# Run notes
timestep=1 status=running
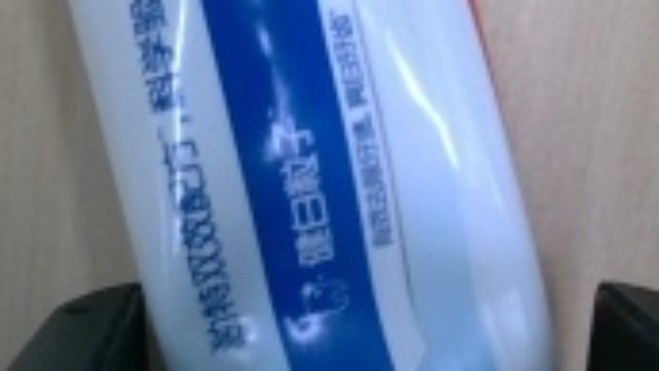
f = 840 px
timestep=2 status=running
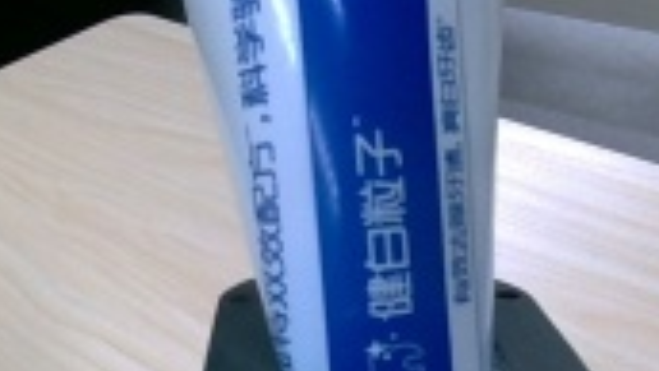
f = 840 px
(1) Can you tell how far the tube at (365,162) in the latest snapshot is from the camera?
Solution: It's 0.077 m away.
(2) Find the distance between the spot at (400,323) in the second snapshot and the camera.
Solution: Estimated at 0.078 m.
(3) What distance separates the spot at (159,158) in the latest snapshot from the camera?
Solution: The spot at (159,158) in the latest snapshot sits about 0.453 m away.
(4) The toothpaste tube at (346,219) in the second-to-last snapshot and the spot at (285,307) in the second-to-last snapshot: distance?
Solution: Roughly 0.011 m in a straight line.
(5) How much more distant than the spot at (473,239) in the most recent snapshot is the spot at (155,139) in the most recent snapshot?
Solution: Looks like 0.391 m.
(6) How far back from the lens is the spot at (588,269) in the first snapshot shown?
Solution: The depth is 0.118 m.
